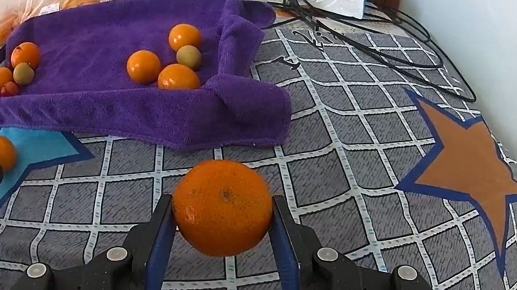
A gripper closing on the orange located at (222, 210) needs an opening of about 3.9 cm.
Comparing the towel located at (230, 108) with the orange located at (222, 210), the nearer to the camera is the orange.
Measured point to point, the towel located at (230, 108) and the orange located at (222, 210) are 9.8 cm apart.
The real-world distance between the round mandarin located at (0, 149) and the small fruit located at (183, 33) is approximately 20.5 cm.
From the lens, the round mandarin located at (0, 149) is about 17.6 cm away.
